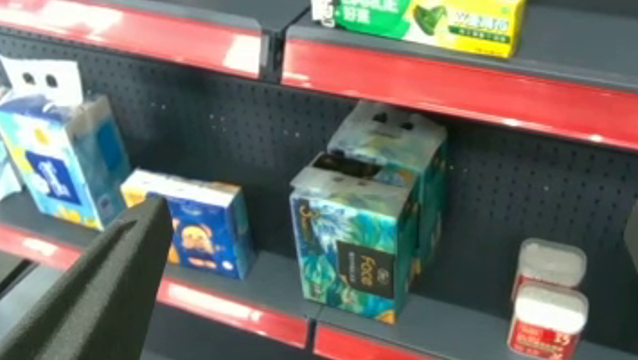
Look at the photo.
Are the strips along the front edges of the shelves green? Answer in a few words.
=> No, they're red.
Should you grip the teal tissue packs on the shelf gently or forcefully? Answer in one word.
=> Gently
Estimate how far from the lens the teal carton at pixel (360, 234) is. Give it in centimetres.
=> The teal carton at pixel (360, 234) sits about 66 cm away.
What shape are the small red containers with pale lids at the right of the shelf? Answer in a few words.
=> Roughly cylindrical
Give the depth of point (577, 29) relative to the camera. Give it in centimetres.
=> Close to 51 cm.
